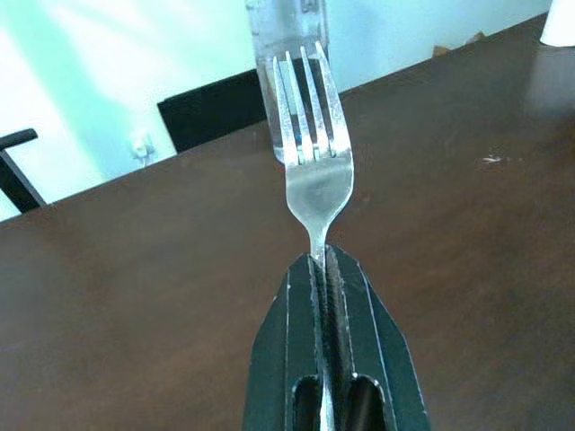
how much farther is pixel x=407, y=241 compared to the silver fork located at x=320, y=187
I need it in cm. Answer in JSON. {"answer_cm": 15.3}
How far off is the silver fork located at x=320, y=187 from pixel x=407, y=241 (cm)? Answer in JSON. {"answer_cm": 17.5}
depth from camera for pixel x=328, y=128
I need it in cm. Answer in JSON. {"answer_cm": 14.7}
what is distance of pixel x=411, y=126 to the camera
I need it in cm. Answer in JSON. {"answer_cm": 42.2}
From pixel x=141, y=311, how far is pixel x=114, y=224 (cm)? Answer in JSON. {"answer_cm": 13.4}
